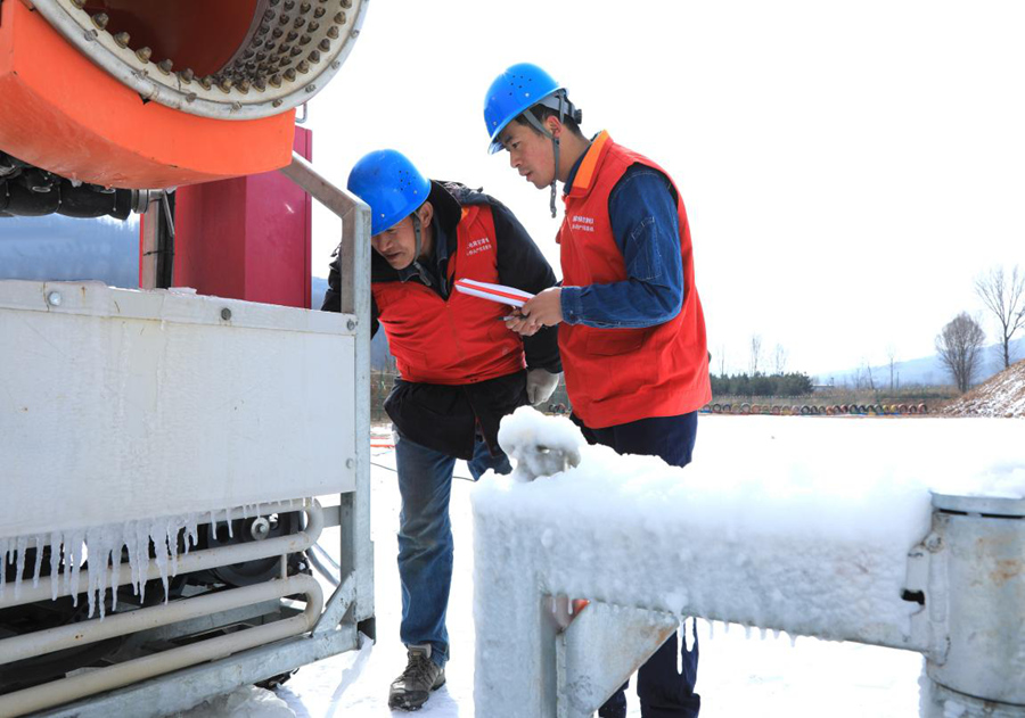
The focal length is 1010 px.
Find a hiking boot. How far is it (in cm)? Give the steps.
Position in the image: (416, 679)
Edge pixels: (401, 707), (429, 646)
Size in the image = √((429 - 401)² + (707 - 646)²) = 67 px
Actual size ≈ 18.9 cm
Distance = focal length · actual size / size in the image = 1010 · 18.9 / 67 = 284.9 cm
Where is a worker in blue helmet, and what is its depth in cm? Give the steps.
Position in the image: (442, 368)
Edge pixels: (419, 704), (447, 186)
Size in the image = √((447 - 419)² + (704 - 186)²) = 519 px
Actual size ≈ 157.5 cm
Distance = focal length · actual size / size in the image = 1010 · 157.5 / 519 = 306.5 cm
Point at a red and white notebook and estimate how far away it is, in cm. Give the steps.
Position in the image: (493, 293)
Edge pixels: (456, 283), (532, 298)
Size in the image = √((532 - 456)² + (298 - 283)²) = 77 px
Actual size ≈ 21.7 cm
Distance = focal length · actual size / size in the image = 1010 · 21.7 / 77 = 284.6 cm
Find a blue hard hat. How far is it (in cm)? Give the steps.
Position in the image: (515, 97)
Edge pixels: (488, 132), (540, 68)
Size in the image = √((540 - 488)² + (132 - 68)²) = 82 px
Actual size ≈ 21.8 cm
Distance = focal length · actual size / size in the image = 1010 · 21.8 / 82 = 268.5 cm
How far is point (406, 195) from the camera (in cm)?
295.5
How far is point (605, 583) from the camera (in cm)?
150.5
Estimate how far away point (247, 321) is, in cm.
224.3
